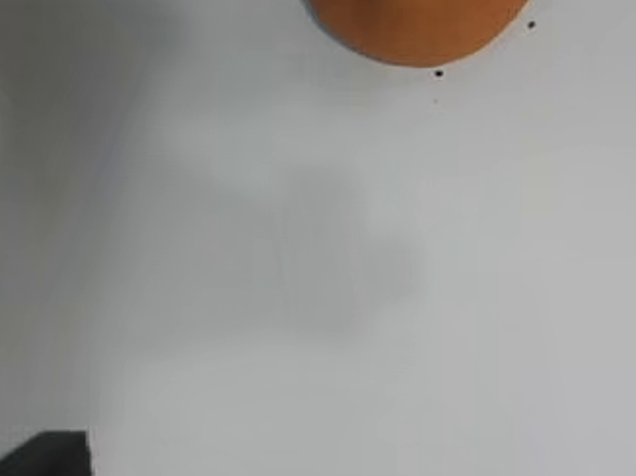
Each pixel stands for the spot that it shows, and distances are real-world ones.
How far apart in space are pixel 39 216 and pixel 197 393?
9.8 cm

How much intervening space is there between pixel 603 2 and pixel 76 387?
26.1 cm

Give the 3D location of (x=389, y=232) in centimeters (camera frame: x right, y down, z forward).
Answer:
(2.8, -0.2, 39.2)

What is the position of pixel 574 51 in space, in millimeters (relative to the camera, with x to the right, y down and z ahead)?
(99, -72, 379)

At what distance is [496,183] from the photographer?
1.259ft

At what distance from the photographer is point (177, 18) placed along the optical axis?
0.41 metres

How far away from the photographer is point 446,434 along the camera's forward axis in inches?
15.20

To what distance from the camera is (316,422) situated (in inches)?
15.63

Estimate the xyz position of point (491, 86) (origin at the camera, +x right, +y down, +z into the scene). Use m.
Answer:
(0.067, -0.059, 0.385)

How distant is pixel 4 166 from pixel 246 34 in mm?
114

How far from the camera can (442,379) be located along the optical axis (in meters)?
0.39

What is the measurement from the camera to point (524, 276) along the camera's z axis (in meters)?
0.38

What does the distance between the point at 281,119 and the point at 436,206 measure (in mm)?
72

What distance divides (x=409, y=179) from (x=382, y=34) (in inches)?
2.27

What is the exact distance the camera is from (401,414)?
39.0 centimetres

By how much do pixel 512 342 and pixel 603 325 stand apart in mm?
36

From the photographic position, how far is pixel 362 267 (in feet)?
1.29

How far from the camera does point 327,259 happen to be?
1.304ft
